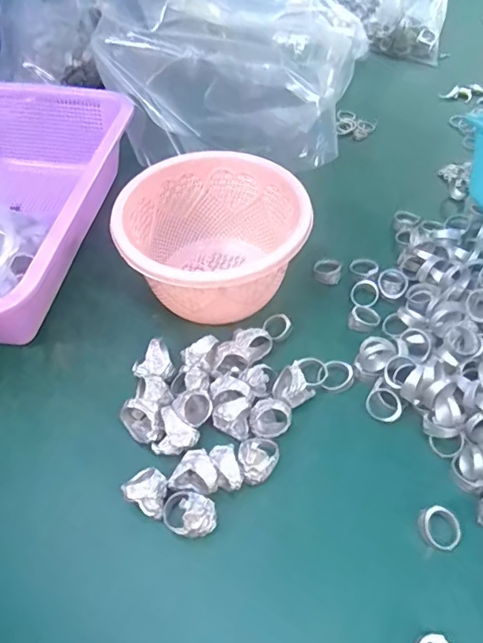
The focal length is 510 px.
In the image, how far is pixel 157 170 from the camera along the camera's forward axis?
0.432 meters

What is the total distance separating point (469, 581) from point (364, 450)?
9.7cm

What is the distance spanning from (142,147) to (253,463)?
0.362 metres

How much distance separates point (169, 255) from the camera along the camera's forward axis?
0.484 meters

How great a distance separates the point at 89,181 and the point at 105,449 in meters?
0.221

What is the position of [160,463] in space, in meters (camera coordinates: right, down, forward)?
(-0.055, 0.098, 0.352)

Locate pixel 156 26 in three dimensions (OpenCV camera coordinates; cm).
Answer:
(-9.6, -33.3, 57.9)

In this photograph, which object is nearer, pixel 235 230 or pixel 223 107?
pixel 235 230

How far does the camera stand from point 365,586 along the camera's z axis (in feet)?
0.998

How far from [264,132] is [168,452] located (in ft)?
1.299

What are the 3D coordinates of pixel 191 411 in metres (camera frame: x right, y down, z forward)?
(-0.036, 0.066, 0.375)

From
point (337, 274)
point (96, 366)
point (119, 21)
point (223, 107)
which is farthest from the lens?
point (223, 107)

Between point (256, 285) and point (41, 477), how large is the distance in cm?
20.4

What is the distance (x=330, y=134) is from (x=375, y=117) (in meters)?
0.133

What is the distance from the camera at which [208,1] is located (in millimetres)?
631

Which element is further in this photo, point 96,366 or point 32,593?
point 96,366

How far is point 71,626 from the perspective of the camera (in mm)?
305

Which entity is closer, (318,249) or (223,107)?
(318,249)

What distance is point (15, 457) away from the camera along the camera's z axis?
0.365 meters

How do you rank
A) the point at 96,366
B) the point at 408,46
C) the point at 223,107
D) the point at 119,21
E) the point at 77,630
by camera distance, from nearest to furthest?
the point at 77,630 < the point at 96,366 < the point at 119,21 < the point at 223,107 < the point at 408,46

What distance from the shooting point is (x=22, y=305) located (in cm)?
36.4

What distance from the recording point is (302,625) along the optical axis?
0.962 feet

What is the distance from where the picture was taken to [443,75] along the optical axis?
68.6 cm
